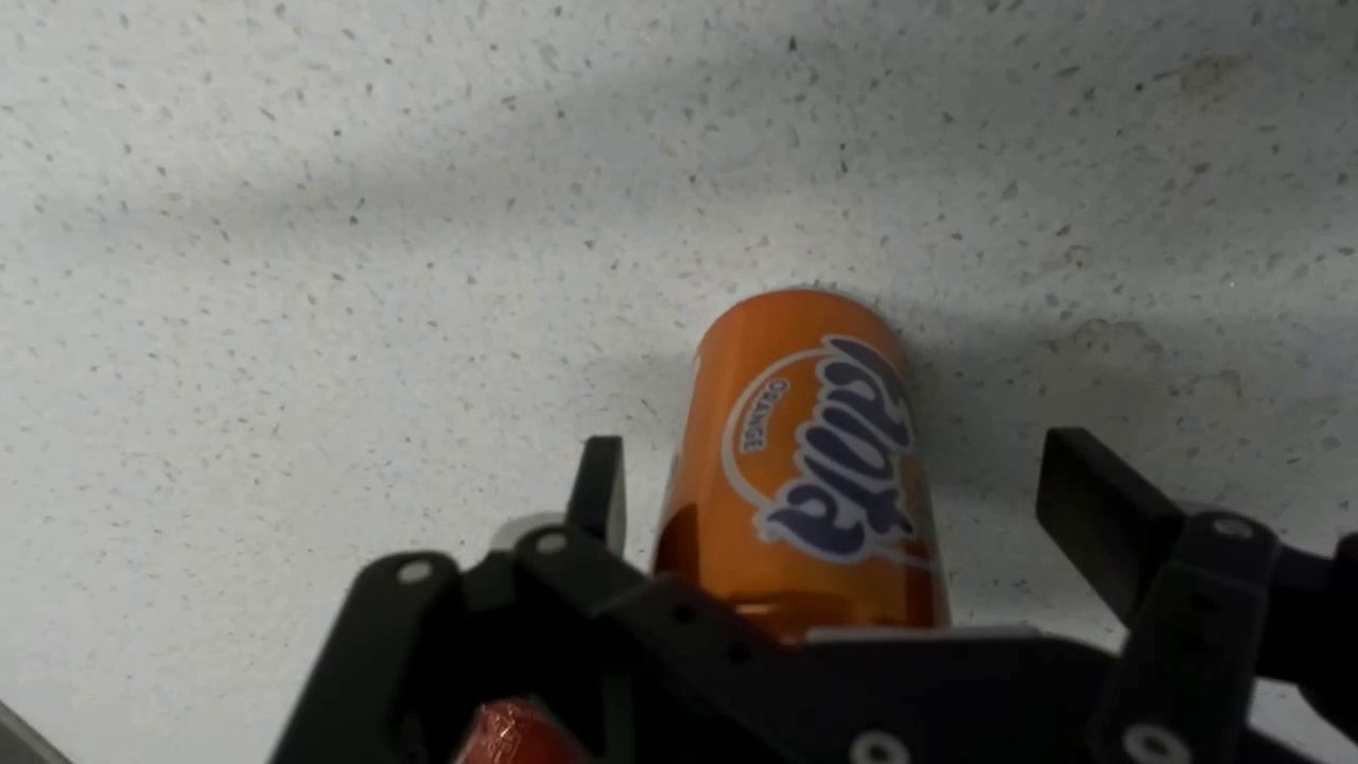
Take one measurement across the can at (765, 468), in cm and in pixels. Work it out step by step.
True size ≈ 5.0 cm
Endpoints: (671, 478), (916, 452)
Size in the image = √((916 - 671)² + (478 - 452)²) = 246 px
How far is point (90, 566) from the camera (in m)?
0.317
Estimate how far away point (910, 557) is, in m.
0.134
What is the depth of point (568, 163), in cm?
17.8
